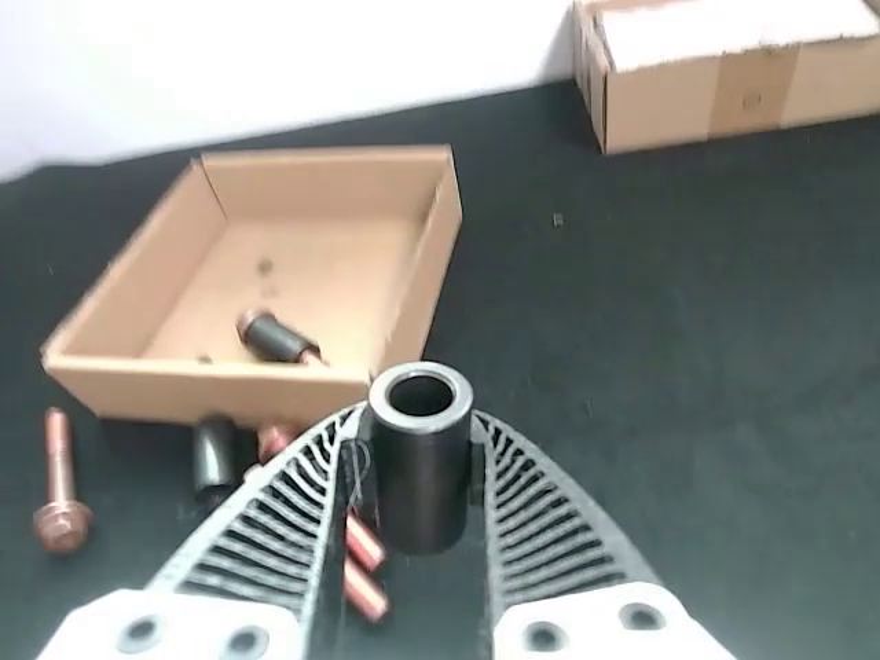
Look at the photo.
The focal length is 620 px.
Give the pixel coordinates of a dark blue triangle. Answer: Not in the image.
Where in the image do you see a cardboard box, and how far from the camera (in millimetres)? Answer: 429,263, 298 millimetres
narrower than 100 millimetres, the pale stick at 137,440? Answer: Pale stick not visible.
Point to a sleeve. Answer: 420,475
